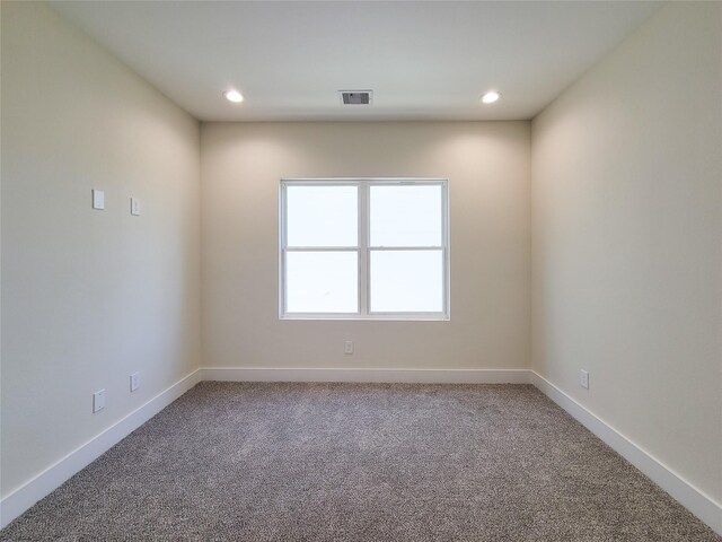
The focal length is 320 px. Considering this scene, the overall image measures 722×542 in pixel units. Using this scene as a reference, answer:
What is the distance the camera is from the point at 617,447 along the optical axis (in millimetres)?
2045

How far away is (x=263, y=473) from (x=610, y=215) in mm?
2691

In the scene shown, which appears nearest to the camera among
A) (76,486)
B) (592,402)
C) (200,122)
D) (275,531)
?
(275,531)

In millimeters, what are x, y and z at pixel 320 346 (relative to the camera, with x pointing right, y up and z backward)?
(-402, -754, -3264)

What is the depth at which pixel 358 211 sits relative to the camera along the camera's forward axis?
10.9 feet

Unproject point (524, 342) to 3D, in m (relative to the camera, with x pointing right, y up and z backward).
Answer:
(1.61, -0.71, -3.20)

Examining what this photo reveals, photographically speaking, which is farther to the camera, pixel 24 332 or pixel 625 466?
pixel 625 466

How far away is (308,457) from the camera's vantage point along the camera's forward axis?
200 cm

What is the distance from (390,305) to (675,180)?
7.48ft

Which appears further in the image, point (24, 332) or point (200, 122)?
point (200, 122)

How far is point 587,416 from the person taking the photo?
7.71 ft

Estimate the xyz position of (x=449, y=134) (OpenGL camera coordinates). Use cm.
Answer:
(87, 133, -317)

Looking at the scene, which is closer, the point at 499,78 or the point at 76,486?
the point at 76,486

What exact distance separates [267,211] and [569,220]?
266cm

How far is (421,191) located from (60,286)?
2879mm

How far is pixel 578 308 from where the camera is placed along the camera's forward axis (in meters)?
2.49

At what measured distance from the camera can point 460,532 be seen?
4.74 ft

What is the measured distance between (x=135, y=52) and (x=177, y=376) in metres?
2.52

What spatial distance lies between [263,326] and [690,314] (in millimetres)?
3106

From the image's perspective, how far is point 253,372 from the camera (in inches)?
128

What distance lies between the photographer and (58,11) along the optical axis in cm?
177

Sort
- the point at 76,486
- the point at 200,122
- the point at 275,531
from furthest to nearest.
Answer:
the point at 200,122 > the point at 76,486 > the point at 275,531

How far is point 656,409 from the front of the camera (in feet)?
5.89
